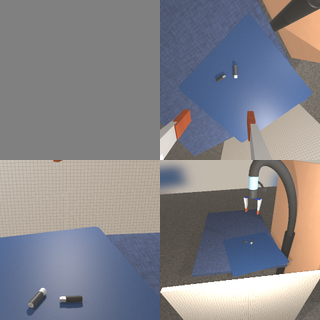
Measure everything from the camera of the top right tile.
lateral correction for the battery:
right: 9 mm
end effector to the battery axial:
270 mm
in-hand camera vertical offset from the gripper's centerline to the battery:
up: 11 mm
